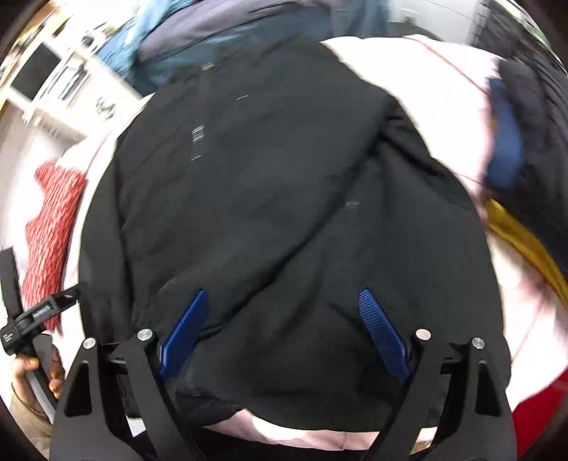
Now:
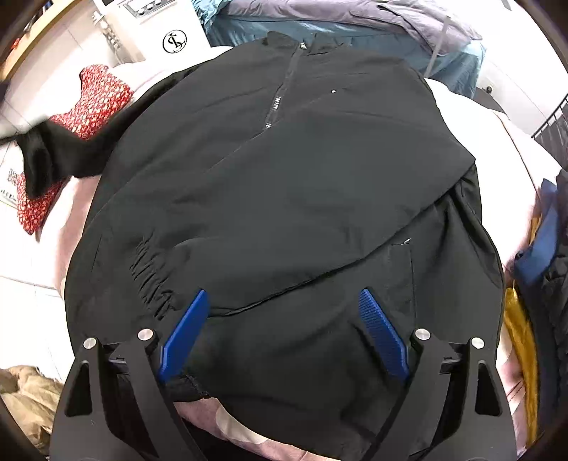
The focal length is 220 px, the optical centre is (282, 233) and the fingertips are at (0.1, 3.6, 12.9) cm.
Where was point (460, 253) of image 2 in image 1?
[412, 193]
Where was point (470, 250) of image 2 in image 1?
[422, 185]
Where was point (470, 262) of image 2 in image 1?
[426, 197]
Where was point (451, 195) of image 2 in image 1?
[385, 139]
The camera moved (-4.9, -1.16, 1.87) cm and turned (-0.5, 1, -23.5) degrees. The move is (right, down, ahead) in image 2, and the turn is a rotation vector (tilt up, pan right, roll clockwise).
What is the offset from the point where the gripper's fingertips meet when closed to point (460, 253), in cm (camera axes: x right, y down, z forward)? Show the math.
Same point in image 1: (412, 193)
Lens distortion: too large to triangulate
Depth by eye ≈ 16.1 cm
Right of the camera ≈ 17.4 cm
Down from the camera ≈ 1.9 cm
Offset = (right, down, depth) − fingertips = (17.4, 1.9, 16.1) − (0.1, 3.6, 12.9) = (17.3, -1.7, 3.2) cm
Would closing now pinch that exact spot? no
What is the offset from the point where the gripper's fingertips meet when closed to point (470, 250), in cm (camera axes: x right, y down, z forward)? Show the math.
Same point in image 1: (422, 185)
Lens distortion: too large to triangulate
Depth by eye ≈ 16.0 cm
Right of the camera ≈ 18.9 cm
Down from the camera ≈ 1.6 cm
Offset = (right, down, depth) − fingertips = (18.9, 1.6, 16.0) − (0.1, 3.6, 12.9) = (18.8, -2.0, 3.1) cm
Would closing now pinch that exact spot? no
